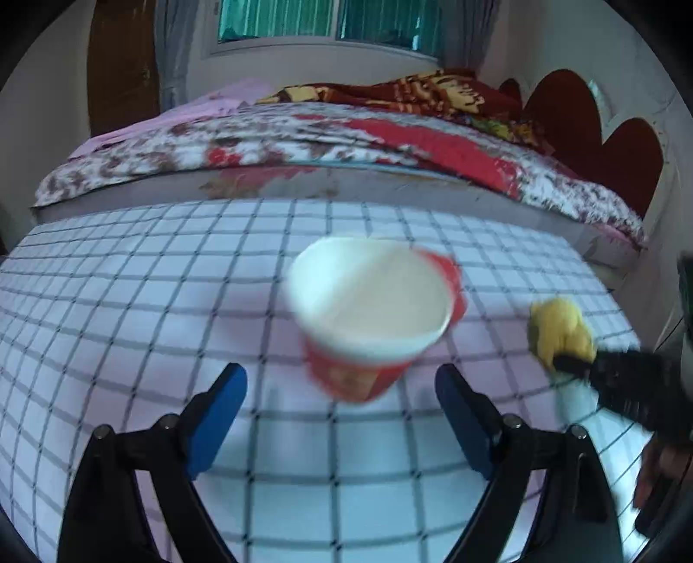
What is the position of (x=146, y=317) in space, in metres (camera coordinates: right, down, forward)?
(-0.159, 0.019, 0.178)

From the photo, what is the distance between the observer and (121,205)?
0.34 m

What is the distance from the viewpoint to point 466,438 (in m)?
0.08

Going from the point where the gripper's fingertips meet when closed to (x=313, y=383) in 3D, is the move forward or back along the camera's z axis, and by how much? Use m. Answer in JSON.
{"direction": "forward", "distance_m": 0.028}

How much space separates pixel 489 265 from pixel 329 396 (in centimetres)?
23.0

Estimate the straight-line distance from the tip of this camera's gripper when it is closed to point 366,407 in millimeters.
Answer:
41

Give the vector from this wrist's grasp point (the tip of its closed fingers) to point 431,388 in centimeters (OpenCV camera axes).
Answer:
(6.2, 2.7, 2.9)

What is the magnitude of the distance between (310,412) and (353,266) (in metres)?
0.09

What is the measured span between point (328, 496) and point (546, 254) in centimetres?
40.7

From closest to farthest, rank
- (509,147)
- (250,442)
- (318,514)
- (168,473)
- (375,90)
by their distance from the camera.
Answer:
(168,473) < (318,514) < (250,442) < (509,147) < (375,90)

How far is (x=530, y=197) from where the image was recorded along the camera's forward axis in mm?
377

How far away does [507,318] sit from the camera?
0.683ft

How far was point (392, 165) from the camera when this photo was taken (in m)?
0.36

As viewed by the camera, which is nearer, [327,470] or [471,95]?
[327,470]

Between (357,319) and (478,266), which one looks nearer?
(357,319)

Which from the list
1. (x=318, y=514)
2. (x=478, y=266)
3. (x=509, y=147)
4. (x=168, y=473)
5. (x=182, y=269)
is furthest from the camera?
(x=509, y=147)

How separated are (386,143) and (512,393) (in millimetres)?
364

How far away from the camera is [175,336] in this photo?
0.557 ft

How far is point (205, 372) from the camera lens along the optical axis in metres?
0.15

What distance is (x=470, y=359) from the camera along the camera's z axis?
17.7 centimetres

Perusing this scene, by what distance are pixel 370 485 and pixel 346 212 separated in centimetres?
28.8

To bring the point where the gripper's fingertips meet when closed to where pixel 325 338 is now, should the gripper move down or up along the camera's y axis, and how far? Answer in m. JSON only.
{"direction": "up", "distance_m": 0.019}

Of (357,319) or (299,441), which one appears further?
(299,441)

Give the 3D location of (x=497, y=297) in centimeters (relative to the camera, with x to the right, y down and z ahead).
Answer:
(15.7, 0.3, 22.8)

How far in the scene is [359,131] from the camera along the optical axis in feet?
1.18

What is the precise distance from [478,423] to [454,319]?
4.09 inches

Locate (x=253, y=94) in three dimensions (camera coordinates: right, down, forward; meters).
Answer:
(-0.398, -0.947, 0.940)
